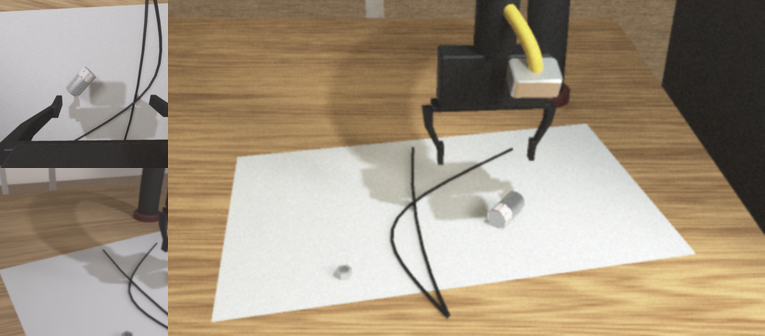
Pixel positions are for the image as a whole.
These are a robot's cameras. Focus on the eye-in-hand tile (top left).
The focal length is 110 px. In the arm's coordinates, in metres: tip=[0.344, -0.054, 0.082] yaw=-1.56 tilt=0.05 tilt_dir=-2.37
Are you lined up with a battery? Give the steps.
Battery: pixel (80, 81)
Where the gripper would land: (95, 77)
Offset right in the image ≈ -0.029 m
Offset up in the image ≈ 0.001 m
Image right, in the arm's axes = (cos(yaw), sin(yaw)) = (cos(-1.56), sin(-1.56)) = (0.011, -1.000)
Image up, in the arm's axes = (-sin(yaw), cos(yaw)) = (1.000, 0.011)
Move = offset right · image right + offset up · image up = -0.029 · (0.011, -1.000) + 0.001 · (1.000, 0.011) = (0.001, 0.029) m
Goal = tip + move = (0.344, -0.054) + (0.001, 0.029) = (0.345, -0.025) m
Distance to move = √(0.001² + 0.029²) = 0.029 m
Lined up (within 0.02 m)? 0.029 ≥ 0.02, so no
